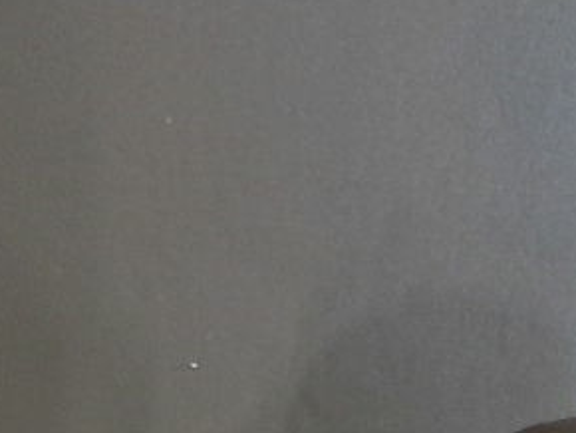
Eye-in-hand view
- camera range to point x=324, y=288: 8.6 in
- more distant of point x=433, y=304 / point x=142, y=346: point x=433, y=304
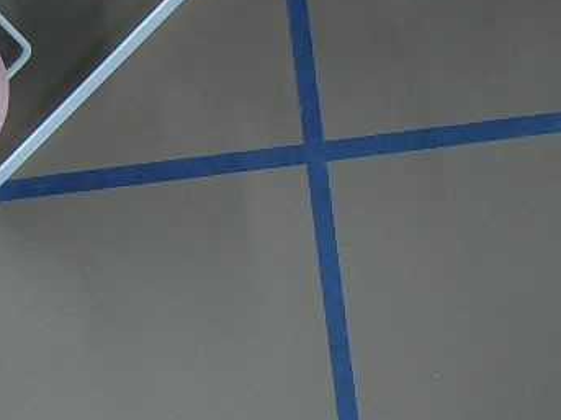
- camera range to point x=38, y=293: 14.7 in
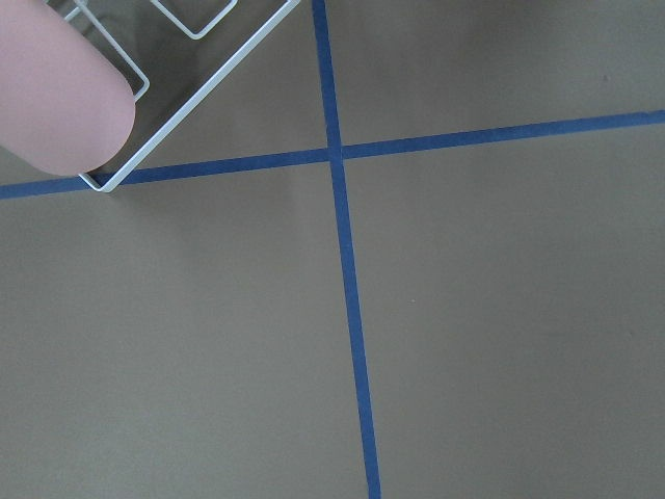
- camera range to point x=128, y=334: 14.2 in
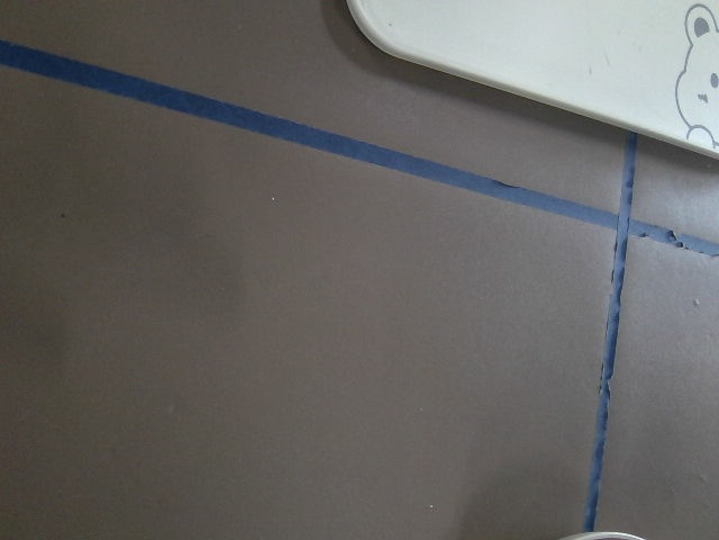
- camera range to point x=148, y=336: 9.0 in
